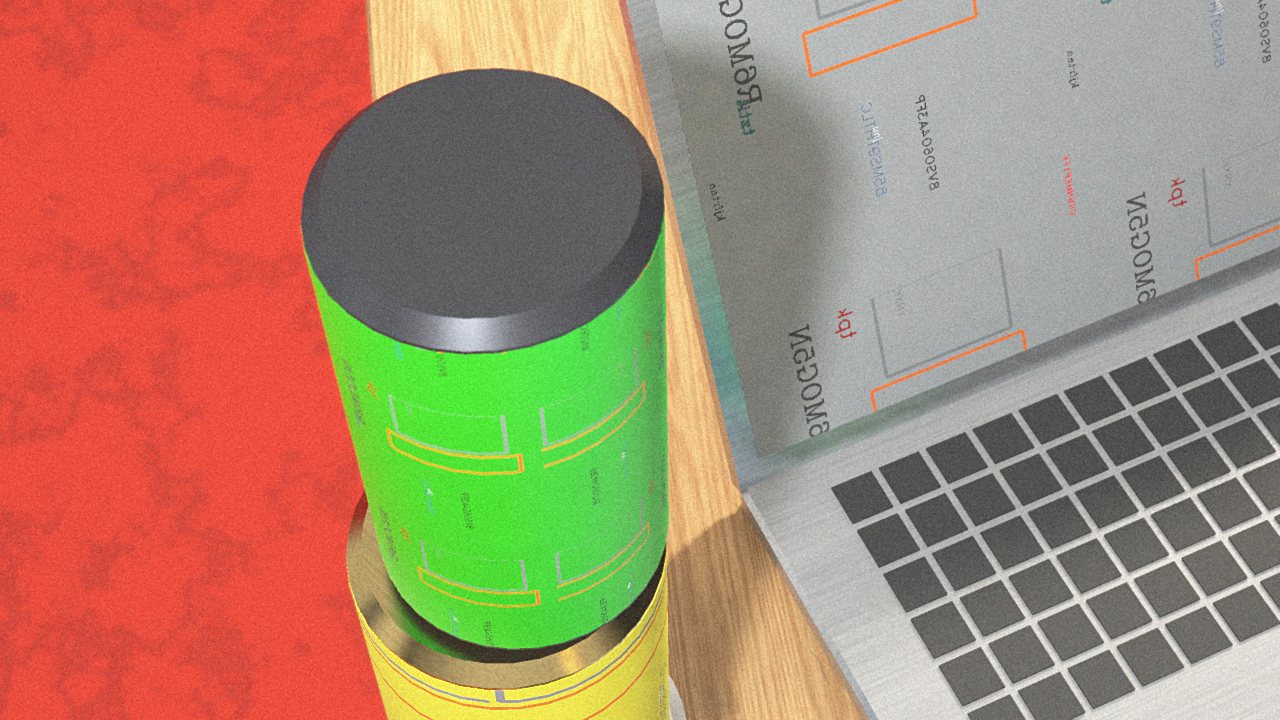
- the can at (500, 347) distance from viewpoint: 35 cm.
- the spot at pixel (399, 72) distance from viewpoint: 84 cm.
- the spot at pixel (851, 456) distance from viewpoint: 71 cm.
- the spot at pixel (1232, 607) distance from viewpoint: 68 cm.
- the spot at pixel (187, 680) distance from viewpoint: 147 cm.
